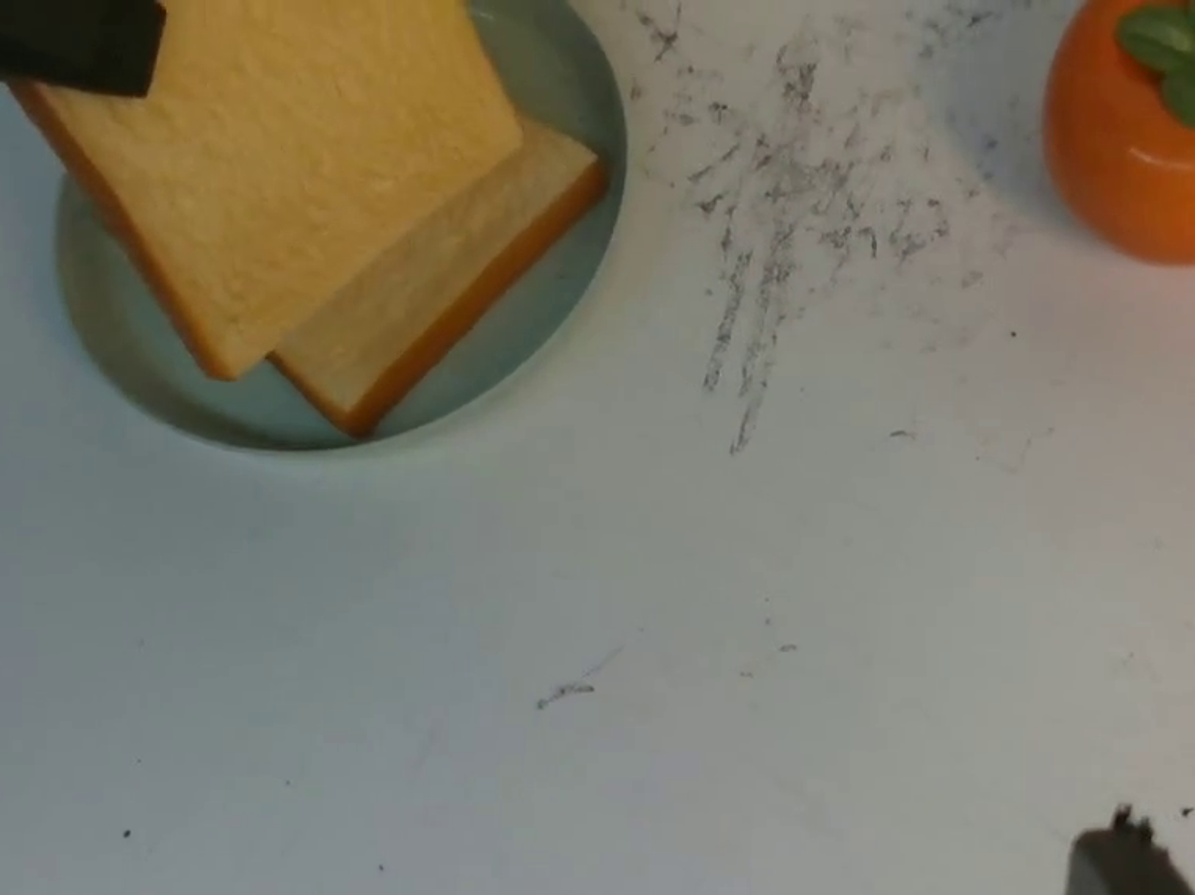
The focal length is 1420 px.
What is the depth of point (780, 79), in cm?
46.1
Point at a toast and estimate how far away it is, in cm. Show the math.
Position in the image: (358, 355)
Endpoints: (311, 402), (572, 140)
Size in pixels = sqrt((572 - 311)^2 + (402 - 140)^2) = 370 px
Actual size: about 11.2 cm
Depth = focal length * actual size / size in pixels = 1420 * 11.2 / 370 = 43.0 cm
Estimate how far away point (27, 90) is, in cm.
34.0
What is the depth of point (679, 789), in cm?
38.7
